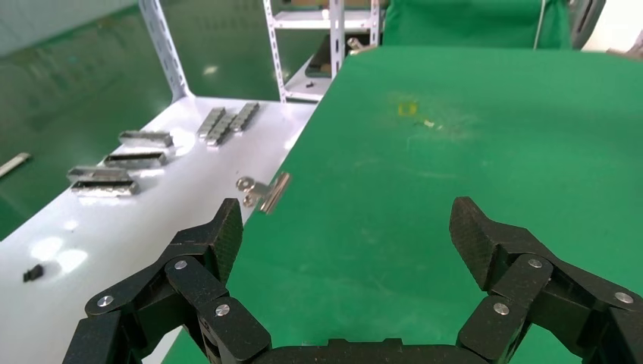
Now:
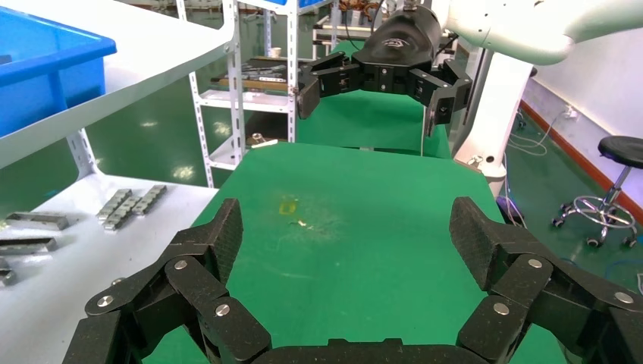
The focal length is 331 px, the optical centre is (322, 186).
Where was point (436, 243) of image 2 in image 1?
[608, 141]
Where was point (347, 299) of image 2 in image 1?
[507, 200]
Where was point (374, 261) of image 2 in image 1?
[530, 160]
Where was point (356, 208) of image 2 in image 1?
[491, 107]
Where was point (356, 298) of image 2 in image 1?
[517, 198]
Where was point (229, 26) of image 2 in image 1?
out of view
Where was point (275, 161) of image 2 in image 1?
[381, 64]
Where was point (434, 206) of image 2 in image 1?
[592, 101]
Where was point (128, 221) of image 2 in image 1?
[228, 137]
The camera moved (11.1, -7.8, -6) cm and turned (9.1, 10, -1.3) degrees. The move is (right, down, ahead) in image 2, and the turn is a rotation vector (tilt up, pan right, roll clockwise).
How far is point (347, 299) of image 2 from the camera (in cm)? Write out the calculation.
Match in image 1: (507, 200)
Lens distortion: small
Corrected for the turn = (507, 200) rotated by (-9.1, -10, 1.3) degrees = (439, 254)
Shift in x = 439 - 347 = 92 px
Pixels from centre = 439 - 322 = 117 px
Depth = (focal length × move right - pixels from centre × move ahead) / shift = (331 × 11.1 - 117 × (-6)) / 92 = (3674.1 - (-702)) / 92 = 4376.1 / 92 = 47.6 cm
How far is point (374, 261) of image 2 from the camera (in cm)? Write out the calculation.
Match in image 1: (530, 160)
Lens distortion: small
Corrected for the turn = (530, 160) rotated by (-9.1, -10, 1.3) degrees = (457, 216)
Shift in x = 457 - 374 = 83 px
Pixels from centre = 457 - 322 = 135 px
Depth = (focal length × move right - pixels from centre × move ahead) / shift = (331 × 11.1 - 135 × (-6)) / 83 = (3674.1 - (-810)) / 83 = 4484.1 / 83 = 54.0 cm
